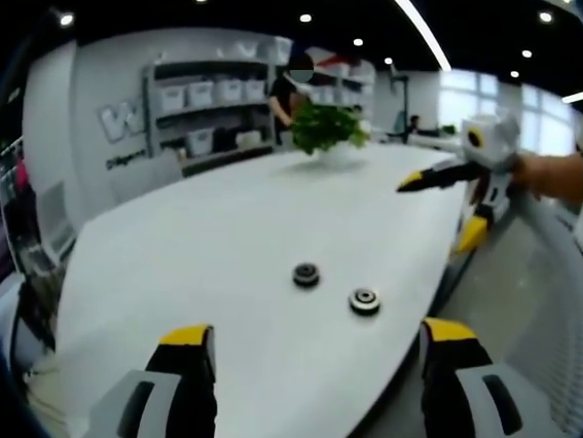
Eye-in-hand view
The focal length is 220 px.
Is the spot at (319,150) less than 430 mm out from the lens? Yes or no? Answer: No
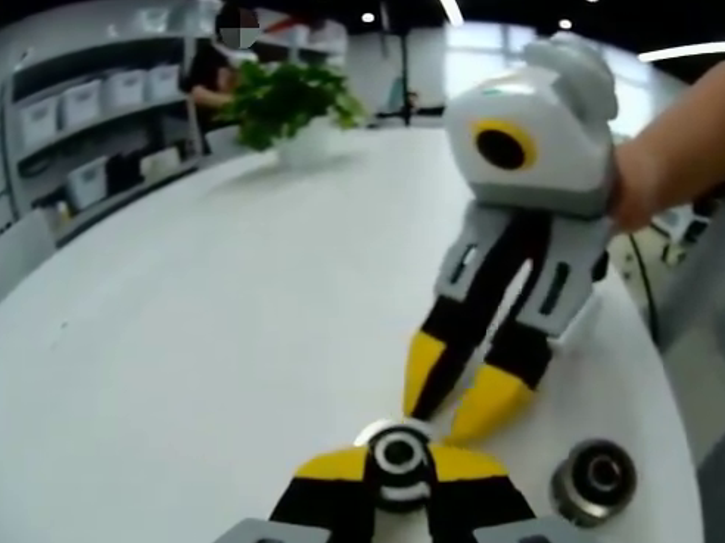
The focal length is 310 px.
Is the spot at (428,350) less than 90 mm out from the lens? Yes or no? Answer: No
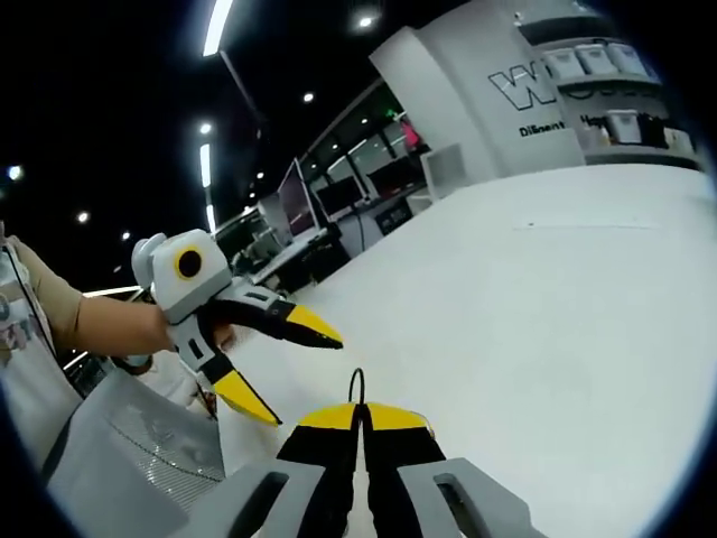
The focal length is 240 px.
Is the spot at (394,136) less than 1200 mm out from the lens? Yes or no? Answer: No
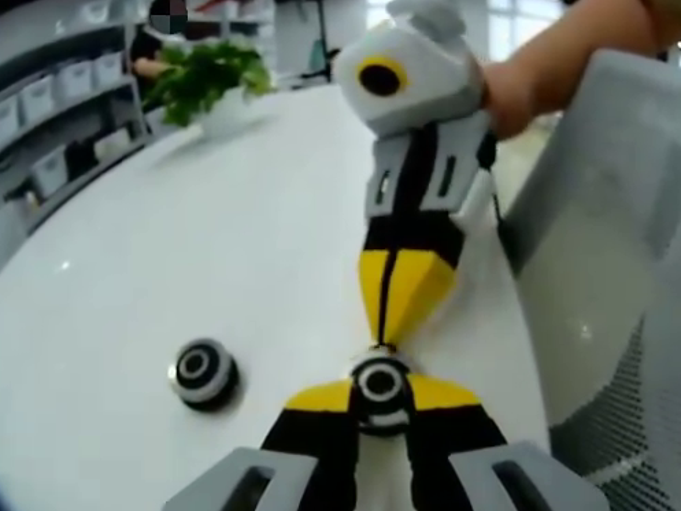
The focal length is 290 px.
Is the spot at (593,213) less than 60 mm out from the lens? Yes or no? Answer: No
